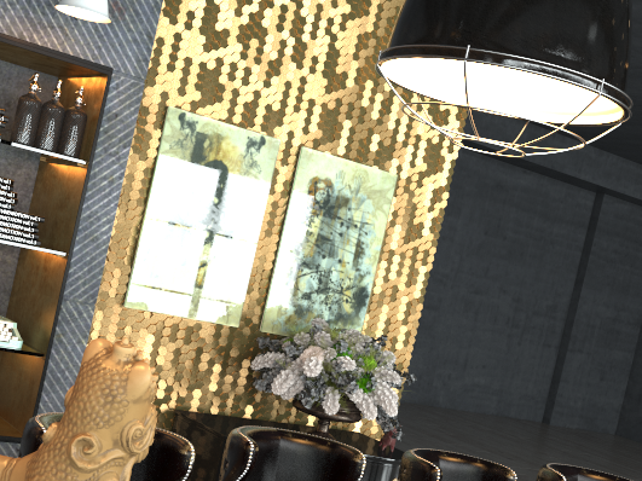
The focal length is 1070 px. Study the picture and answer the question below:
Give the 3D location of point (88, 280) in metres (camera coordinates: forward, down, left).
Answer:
(5.18, 0.20, 1.13)

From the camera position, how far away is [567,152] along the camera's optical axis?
16.0m

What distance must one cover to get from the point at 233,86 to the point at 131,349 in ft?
12.8

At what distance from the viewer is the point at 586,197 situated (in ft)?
57.1

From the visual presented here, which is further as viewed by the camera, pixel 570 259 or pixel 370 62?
pixel 570 259

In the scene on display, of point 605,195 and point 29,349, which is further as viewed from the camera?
point 605,195

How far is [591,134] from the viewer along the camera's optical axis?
15.4 metres

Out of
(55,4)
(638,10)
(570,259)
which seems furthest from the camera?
(570,259)

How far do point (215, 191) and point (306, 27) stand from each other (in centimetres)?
107

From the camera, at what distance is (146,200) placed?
5.60m

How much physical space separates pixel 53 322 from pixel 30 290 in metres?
0.39

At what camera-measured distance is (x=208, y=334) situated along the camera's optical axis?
5.89m

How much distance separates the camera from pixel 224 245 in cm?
586

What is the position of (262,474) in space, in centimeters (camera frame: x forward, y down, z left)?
(350, 77, 19)

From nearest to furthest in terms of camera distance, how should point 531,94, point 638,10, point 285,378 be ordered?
point 531,94 < point 285,378 < point 638,10

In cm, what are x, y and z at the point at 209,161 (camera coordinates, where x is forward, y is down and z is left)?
(575, -42, 60)

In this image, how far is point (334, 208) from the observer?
20.5 ft

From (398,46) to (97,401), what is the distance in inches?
42.2

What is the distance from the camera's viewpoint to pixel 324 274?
6263mm

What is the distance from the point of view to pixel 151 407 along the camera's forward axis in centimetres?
210

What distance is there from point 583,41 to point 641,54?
862cm

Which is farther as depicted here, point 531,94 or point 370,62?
point 370,62

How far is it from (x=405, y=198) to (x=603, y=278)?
11798 millimetres
